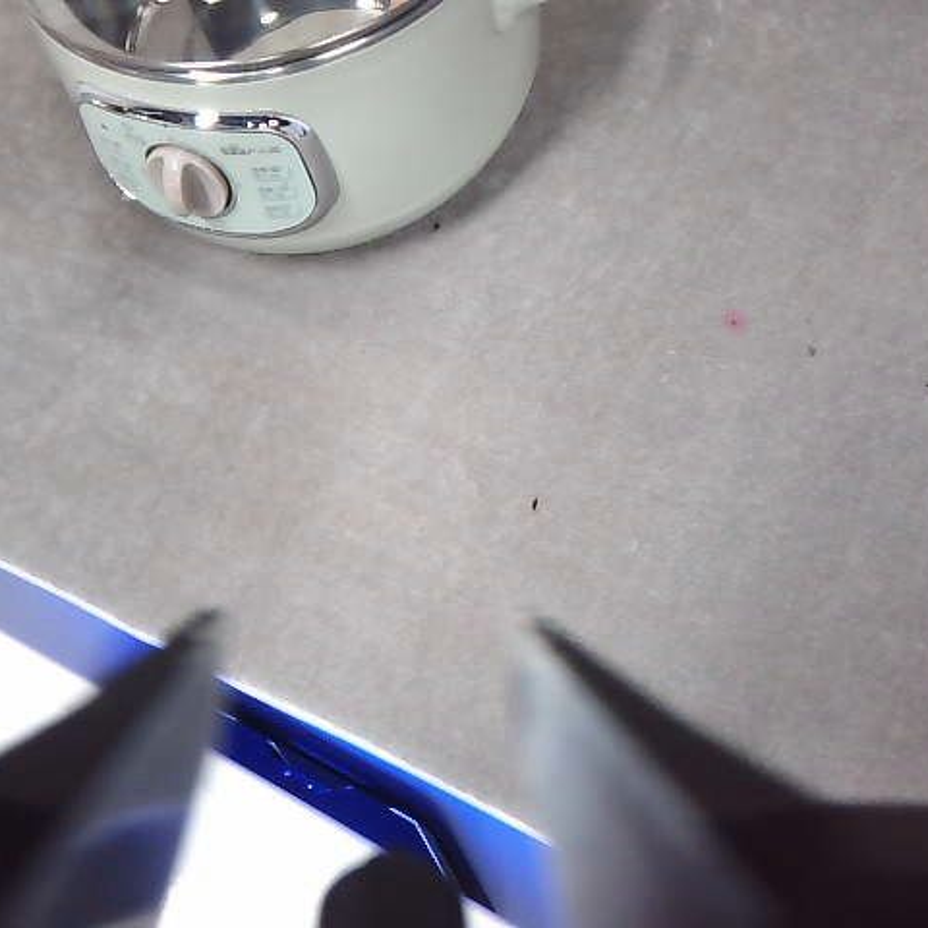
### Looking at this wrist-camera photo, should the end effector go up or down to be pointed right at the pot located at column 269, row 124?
up

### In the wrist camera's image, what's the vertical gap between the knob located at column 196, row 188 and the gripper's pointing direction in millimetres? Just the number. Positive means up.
+45

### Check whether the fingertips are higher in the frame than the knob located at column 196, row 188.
no

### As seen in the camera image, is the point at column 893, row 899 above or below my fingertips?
below

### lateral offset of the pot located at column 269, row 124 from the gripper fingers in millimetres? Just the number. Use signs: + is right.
-45

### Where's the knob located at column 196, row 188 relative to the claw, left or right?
left

